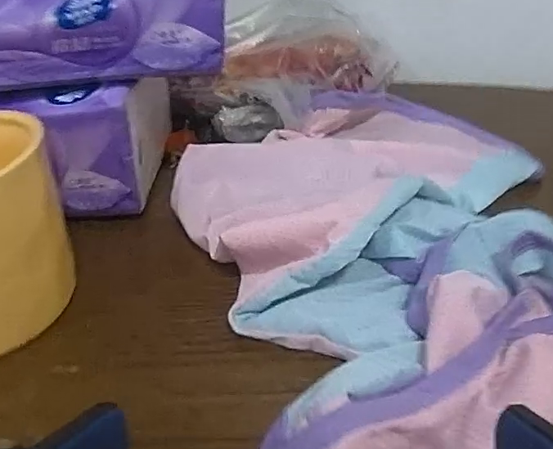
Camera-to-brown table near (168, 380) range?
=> 22.1 centimetres.
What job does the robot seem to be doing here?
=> It seems to be getting ready to handle or fold the crumpled fabric.
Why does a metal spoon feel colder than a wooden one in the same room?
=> Metal conducts heat away from your hand faster than wood does.
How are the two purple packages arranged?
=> One purple package is resting on top of the other.
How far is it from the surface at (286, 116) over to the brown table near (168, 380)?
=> 21.3 centimetres.
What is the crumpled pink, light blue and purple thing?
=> A piece of cloth or clothing
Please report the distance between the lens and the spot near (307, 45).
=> 38.8 centimetres.
